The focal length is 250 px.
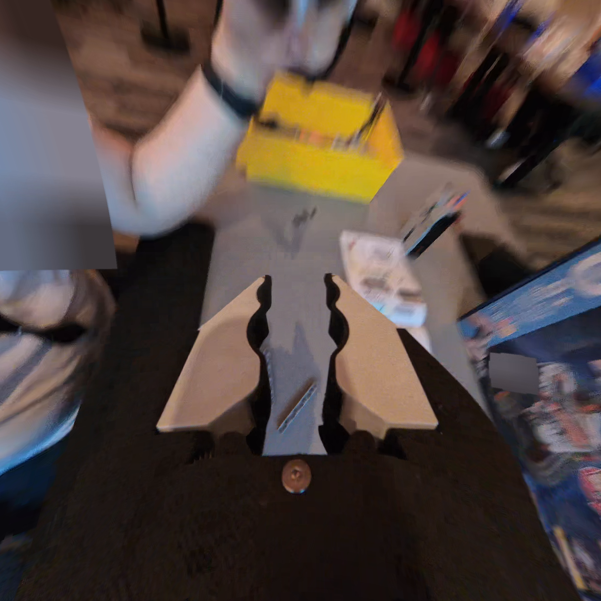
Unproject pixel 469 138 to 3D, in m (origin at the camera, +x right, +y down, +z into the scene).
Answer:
(1.662, -1.594, 2.486)

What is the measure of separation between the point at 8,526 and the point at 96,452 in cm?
48.5

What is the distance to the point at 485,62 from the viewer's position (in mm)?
2316

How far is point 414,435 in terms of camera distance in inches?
2.41

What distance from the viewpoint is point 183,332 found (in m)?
0.31

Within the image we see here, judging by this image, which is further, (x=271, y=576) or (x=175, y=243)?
(x=175, y=243)

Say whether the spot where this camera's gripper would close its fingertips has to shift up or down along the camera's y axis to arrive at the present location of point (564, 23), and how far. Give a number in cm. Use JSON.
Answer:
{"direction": "up", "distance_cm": 173.9}

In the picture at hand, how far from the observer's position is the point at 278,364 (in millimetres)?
338

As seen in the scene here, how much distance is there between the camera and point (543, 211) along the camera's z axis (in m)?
2.13

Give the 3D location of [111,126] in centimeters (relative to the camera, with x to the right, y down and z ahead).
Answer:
(-113.0, -104.2, 150.8)

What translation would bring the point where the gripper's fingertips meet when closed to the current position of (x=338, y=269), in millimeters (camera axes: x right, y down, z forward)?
(68, -40, 284)

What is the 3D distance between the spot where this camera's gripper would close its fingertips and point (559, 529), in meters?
0.40

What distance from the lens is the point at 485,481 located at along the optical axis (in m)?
0.05

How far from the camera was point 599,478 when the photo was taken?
0.798ft

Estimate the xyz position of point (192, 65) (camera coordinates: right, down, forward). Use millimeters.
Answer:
(-876, -1906, 2043)

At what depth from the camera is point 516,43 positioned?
170.9 centimetres

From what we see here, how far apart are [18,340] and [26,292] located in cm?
5.1

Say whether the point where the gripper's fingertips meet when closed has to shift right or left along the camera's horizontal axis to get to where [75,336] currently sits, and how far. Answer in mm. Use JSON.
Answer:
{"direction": "left", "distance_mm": 272}

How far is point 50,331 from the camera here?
0.923 ft

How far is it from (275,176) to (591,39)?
2.64 meters

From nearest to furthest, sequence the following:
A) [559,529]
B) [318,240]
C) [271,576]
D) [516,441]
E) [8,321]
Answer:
[271,576]
[8,321]
[559,529]
[516,441]
[318,240]

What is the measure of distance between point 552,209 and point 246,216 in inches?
115.25

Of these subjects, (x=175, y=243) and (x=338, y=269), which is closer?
(x=175, y=243)

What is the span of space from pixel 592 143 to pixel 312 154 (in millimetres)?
2796

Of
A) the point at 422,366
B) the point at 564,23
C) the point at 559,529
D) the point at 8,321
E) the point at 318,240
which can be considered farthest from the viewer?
the point at 564,23

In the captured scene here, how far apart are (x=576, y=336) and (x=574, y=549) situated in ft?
0.71
